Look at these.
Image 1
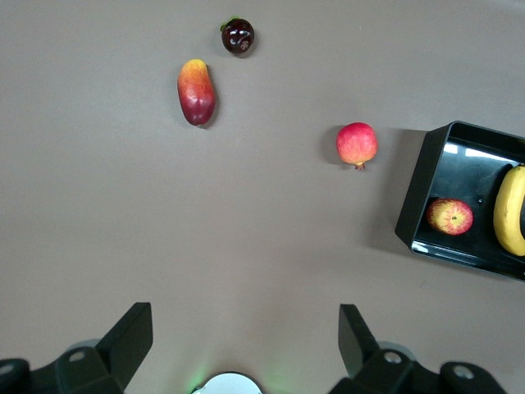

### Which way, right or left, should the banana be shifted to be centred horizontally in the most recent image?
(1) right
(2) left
2

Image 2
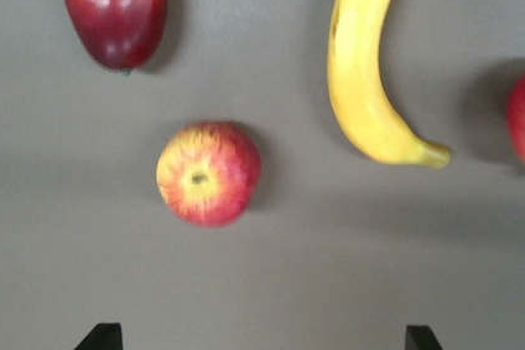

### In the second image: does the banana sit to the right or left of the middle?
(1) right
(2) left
1

